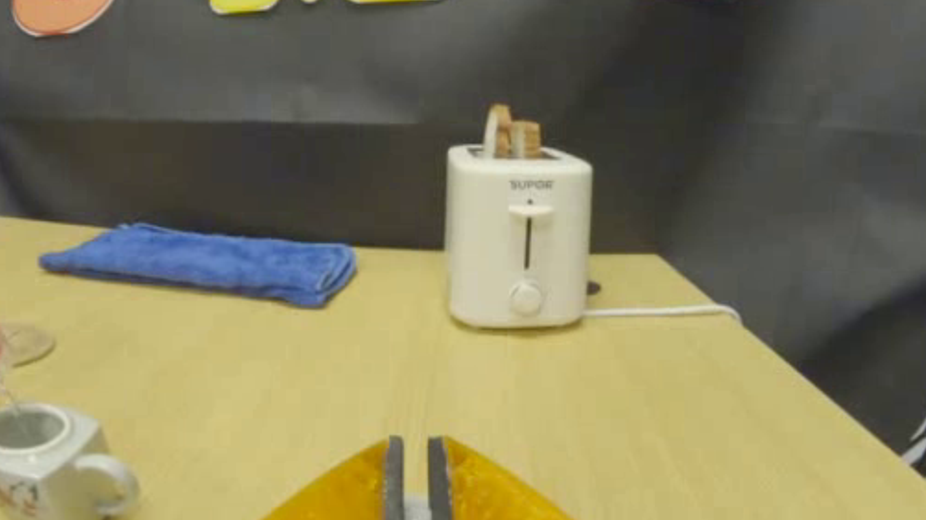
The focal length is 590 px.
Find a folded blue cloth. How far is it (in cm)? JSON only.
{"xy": [207, 264], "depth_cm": 60.9}
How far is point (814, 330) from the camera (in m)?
0.626
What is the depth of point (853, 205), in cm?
59.2
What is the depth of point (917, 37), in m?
0.521
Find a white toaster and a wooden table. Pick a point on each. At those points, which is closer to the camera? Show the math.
White toaster: at (521, 235), depth ≈ 49.4 cm
Wooden table: at (714, 463), depth ≈ 26.9 cm
Comparison: 26.9 < 49.4
Closer: wooden table
